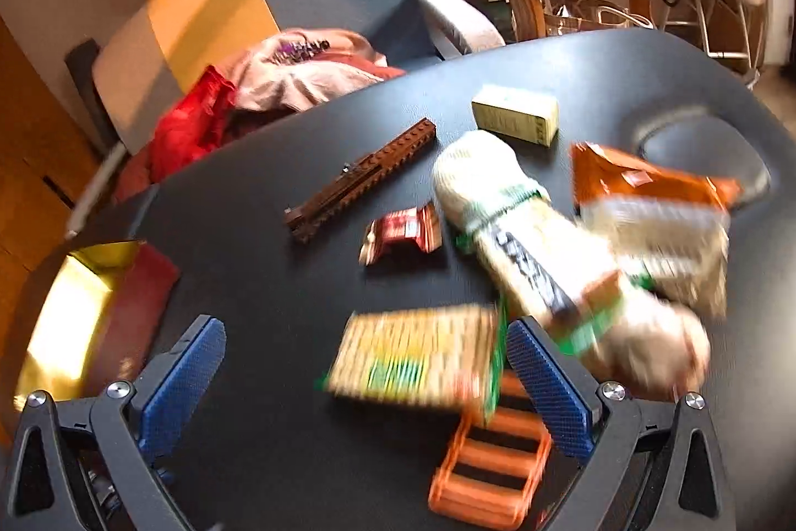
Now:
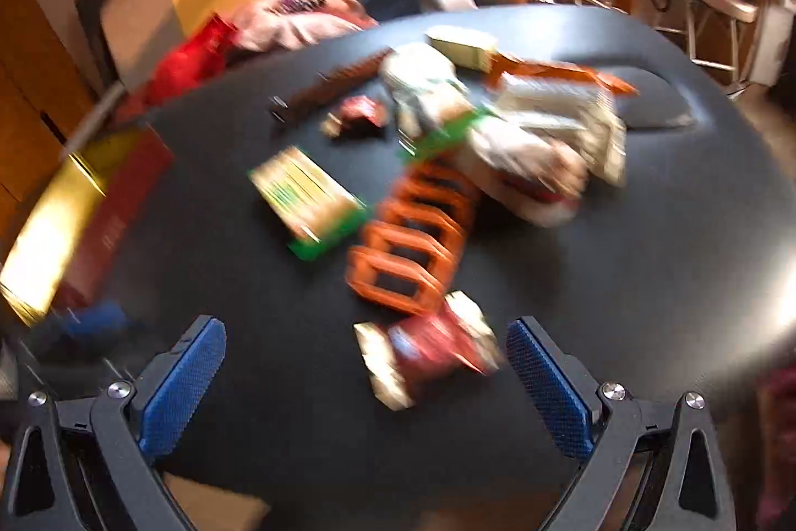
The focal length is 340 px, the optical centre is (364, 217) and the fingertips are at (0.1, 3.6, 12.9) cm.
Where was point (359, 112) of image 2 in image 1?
[402, 232]
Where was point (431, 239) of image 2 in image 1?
[525, 458]
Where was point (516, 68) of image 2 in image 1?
[612, 174]
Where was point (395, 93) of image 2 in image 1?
[465, 218]
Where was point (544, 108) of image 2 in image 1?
[655, 241]
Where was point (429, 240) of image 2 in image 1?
[523, 459]
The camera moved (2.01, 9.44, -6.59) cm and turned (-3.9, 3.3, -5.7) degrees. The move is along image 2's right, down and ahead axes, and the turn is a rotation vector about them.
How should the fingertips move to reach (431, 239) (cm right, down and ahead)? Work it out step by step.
Same point in image 1: (525, 458)
Lens distortion: too large to triangulate
Estimated depth: about 20.0 cm
Right of the camera = (x - centre x) * depth / focal length = (431 - 364) * 20.0 / 340 = 3.9 cm
Down from the camera = (y - centre y) * depth / focal length = (239 - 217) * 20.0 / 340 = 1.3 cm
From the fingertips = (right, down, depth) - fingertips = (3.9, 1.3, 20.0) - (0.1, 3.6, 12.9) = (3.8, -2.3, 7.1) cm
Is that point where the fingertips would close? no
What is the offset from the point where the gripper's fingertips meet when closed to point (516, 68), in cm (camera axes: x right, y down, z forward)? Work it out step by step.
Same point in image 1: (612, 174)
Lens distortion: too large to triangulate
Estimated depth: about 22.4 cm
Right of the camera: about 11.6 cm
Down from the camera: about -11.5 cm
From the fingertips = (right, down, depth) - fingertips = (11.6, -11.5, 22.4) - (0.1, 3.6, 12.9) = (11.5, -15.1, 9.5) cm
Is that point where the fingertips would close? no
